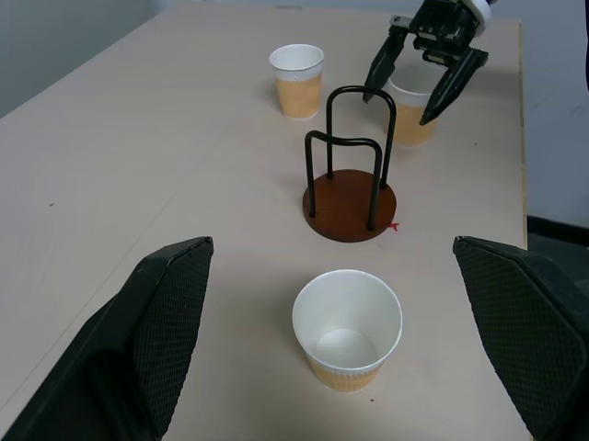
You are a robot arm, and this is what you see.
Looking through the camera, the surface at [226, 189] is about 439 millimetres away.
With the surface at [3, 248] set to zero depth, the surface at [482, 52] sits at -87 millimetres.
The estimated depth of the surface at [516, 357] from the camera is 75 millimetres.
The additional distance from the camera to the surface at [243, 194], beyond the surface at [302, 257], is 64 millimetres.
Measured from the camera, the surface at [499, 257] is 82 millimetres away.
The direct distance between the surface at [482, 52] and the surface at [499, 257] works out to 317 millimetres.
